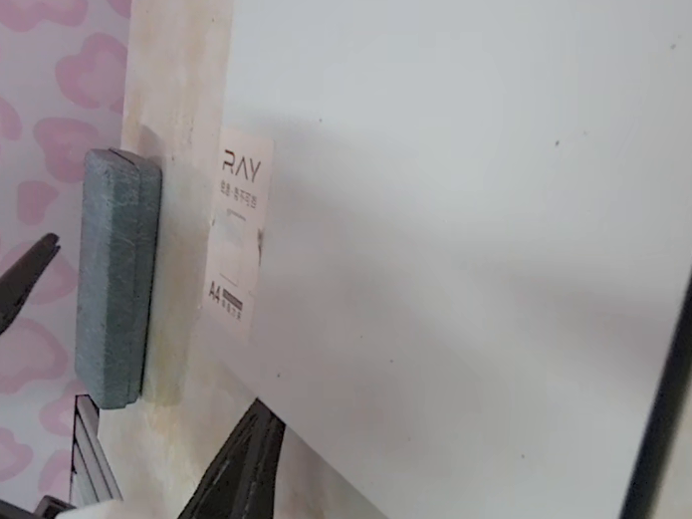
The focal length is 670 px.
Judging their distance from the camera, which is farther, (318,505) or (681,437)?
(318,505)

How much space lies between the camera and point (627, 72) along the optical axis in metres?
0.150

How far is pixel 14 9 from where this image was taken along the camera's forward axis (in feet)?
1.977

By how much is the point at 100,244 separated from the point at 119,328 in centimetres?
5.3

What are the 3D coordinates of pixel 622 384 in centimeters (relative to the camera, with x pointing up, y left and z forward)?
(-2.7, -6.3, 14.3)

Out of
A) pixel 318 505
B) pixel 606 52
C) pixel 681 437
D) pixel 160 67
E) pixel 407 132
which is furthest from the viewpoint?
pixel 160 67

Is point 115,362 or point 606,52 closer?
point 606,52

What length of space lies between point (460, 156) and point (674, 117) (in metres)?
0.068

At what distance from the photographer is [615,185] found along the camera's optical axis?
0.491 ft

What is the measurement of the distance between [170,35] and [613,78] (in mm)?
367

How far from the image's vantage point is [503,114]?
0.598ft

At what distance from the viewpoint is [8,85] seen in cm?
61.3

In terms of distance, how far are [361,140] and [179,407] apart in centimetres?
24.9

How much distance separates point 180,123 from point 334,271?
0.228m

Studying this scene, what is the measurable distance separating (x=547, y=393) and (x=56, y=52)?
573mm

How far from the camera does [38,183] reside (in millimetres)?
640

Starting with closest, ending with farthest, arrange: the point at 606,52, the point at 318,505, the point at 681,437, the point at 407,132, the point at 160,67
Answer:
the point at 681,437, the point at 606,52, the point at 407,132, the point at 318,505, the point at 160,67

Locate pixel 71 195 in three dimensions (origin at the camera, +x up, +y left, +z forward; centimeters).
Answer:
(4.8, 23.8, 65.3)

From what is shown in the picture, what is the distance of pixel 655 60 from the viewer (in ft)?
0.472

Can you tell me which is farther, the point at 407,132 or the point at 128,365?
the point at 128,365

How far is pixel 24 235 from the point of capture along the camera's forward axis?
0.646 m

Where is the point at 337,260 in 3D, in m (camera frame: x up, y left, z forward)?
(-0.002, 0.002, 0.247)

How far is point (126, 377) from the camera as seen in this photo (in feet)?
1.609
